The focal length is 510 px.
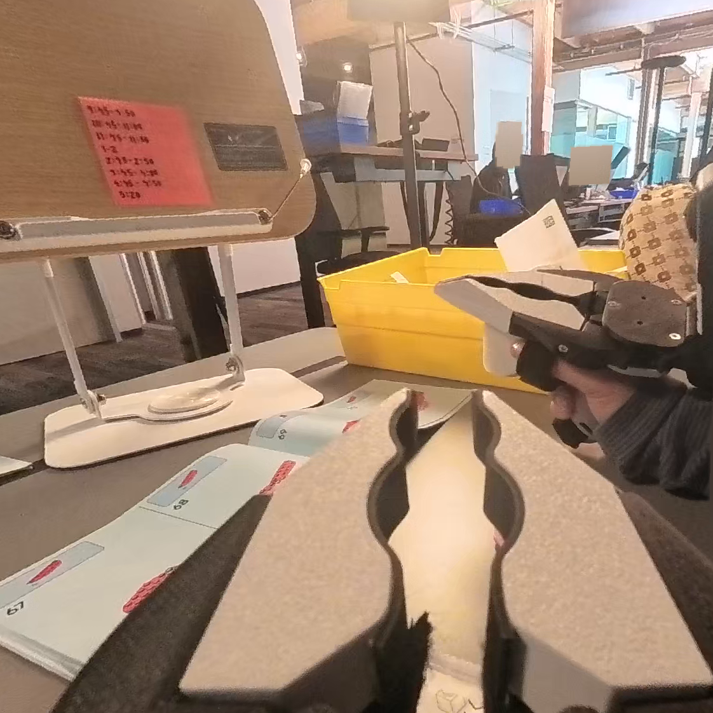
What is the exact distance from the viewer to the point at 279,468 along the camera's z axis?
360mm

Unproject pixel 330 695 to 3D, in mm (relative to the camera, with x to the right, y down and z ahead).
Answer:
(-3, 44, 60)

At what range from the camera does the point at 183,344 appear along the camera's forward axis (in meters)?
3.302

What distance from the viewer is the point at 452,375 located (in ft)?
1.763

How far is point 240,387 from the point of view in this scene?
0.574 metres

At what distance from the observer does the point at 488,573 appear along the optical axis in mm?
238

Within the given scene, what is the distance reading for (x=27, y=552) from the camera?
1.050 ft

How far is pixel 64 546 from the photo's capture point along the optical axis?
1.048 feet

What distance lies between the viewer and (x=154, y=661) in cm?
6.6

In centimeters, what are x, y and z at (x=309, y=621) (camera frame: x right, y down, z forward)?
(-0.6, 3.7, 6.8)

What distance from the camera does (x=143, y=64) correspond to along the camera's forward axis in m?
0.507
